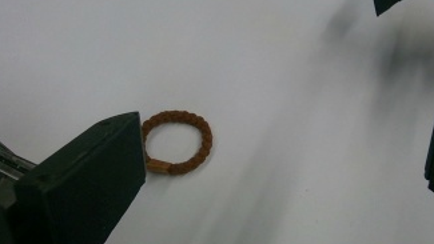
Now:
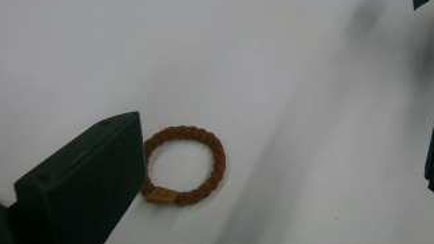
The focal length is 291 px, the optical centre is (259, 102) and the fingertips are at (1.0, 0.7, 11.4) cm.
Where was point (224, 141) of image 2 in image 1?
[211, 123]
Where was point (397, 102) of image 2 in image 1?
[366, 97]
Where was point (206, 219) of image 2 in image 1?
[195, 188]
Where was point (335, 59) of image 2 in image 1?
[312, 60]
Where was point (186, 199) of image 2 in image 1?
[177, 169]
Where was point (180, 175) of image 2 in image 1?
[173, 150]
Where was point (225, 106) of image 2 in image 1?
[213, 95]
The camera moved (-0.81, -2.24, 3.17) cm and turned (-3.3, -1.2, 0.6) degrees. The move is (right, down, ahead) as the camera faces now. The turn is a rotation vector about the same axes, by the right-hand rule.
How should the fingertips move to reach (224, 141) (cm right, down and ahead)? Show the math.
Match in image 1: (211, 123)
Lens distortion: small
Without the rotation = (211, 123) rotated by (3.3, 1.2, -0.6) degrees = (217, 107)
Parallax in y = 107 − 141 = -34 px
Pixels from centre = 107 − 102 = 5 px
Depth = (focal length × move down − pixels from centre × move ahead) / parallax = (291 × (-2.24) − 5 × 3.17) / (-34) = (-651.84 − 15.85) / (-34) = -667.69 / (-34) = 19.6 cm
Right of the camera = (x − centre x) × depth / focal length = (224 − 259) × 19.6 / 291 = -2.4 cm
Down from the camera = (y − centre y) × depth / focal length = (141 − 102) × 19.6 / 291 = 2.6 cm
From the fingertips = (right, down, depth) − fingertips = (-2.4, 2.6, 19.6) − (1.0, 0.7, 11.4) = (-3.4, 1.9, 8.2) cm
Between the fingers? no
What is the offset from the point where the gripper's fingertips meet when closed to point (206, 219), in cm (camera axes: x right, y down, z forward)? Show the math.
Match in image 1: (195, 188)
Lens distortion: small
Without the rotation = (195, 188) rotated by (3.3, 1.2, -0.6) degrees = (203, 170)
Parallax in y = 170 − 219 = -49 px
Pixels from centre = 170 − 102 = 68 px
Depth = (focal length × move down − pixels from centre × move ahead) / parallax = (291 × (-2.24) − 68 × 3.17) / (-49) = (-651.84 − 215.56) / (-49) = -867.4 / (-49) = 17.7 cm
Right of the camera = (x − centre x) × depth / focal length = (206 − 259) × 17.7 / 291 = -3.2 cm
Down from the camera = (y − centre y) × depth / focal length = (219 − 102) × 17.7 / 291 = 7.1 cm
From the fingertips = (right, down, depth) − fingertips = (-3.2, 7.1, 17.7) − (1.0, 0.7, 11.4) = (-4.2, 6.4, 6.3) cm
Between the fingers? no
